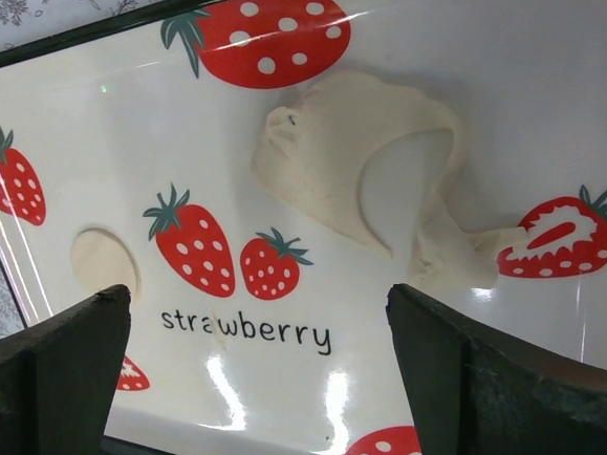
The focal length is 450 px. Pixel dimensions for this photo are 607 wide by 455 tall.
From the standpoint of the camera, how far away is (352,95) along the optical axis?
0.178 m

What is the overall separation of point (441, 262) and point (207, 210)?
0.113 metres

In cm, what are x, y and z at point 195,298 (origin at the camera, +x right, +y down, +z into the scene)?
(-6.2, 4.0, 25.2)

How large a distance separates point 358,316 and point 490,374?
0.131 meters

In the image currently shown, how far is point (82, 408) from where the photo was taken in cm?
10.4

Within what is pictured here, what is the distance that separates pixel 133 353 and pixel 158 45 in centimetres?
19.6

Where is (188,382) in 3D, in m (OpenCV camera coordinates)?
(-0.074, 0.099, 0.282)

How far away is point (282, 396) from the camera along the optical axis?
255 millimetres

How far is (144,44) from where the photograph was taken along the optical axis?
0.671ft

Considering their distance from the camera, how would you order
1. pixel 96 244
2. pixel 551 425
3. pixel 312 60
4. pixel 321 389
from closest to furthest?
pixel 551 425 < pixel 312 60 < pixel 321 389 < pixel 96 244

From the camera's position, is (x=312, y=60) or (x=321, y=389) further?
(x=321, y=389)

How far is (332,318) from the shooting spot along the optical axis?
0.222 metres

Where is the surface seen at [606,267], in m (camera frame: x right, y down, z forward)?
(0.106, 0.014, 0.169)

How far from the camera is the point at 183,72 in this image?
20.3 cm

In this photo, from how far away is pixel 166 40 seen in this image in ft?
0.653

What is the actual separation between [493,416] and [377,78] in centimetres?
12.6

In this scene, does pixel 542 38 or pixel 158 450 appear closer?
pixel 542 38

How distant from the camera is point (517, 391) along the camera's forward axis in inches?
3.06

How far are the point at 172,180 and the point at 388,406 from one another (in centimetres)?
15.8

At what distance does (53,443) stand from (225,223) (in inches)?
5.67

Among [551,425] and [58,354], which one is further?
[58,354]

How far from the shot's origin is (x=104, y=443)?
35.8cm

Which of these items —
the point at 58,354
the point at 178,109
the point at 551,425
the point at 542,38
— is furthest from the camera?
the point at 178,109
